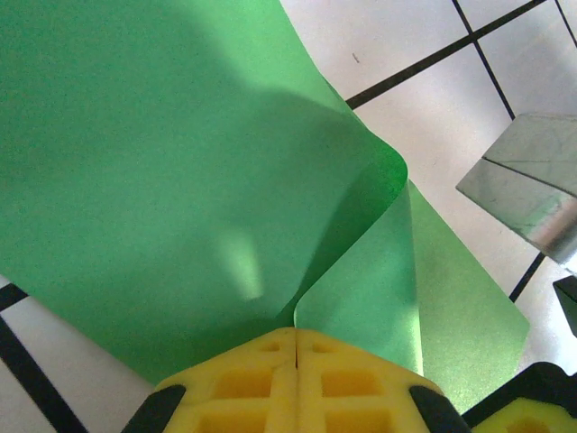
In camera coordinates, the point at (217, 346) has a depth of 9 cm.
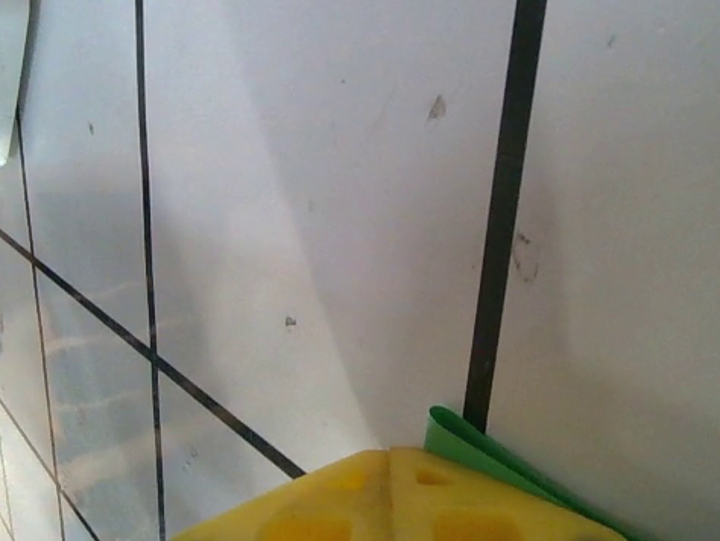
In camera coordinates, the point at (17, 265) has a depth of 25 cm.
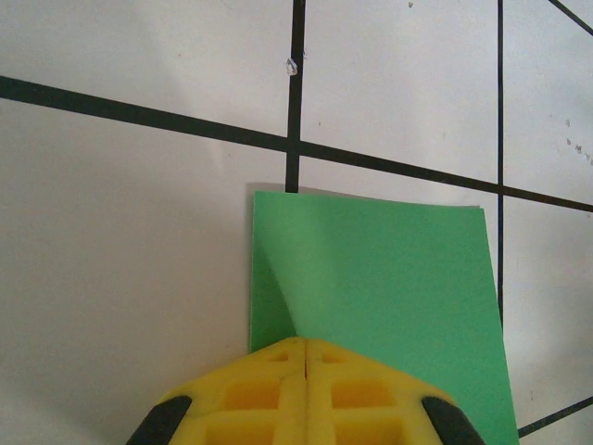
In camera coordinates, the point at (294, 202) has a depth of 10 cm.
